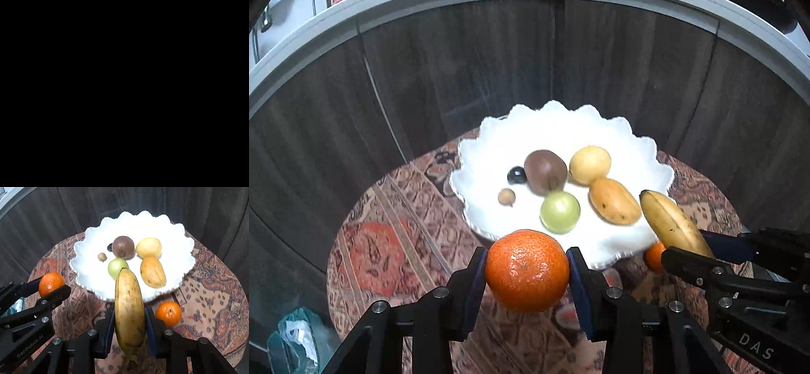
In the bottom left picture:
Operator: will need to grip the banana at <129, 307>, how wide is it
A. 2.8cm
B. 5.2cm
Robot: A
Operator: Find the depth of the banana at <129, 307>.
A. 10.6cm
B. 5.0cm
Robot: A
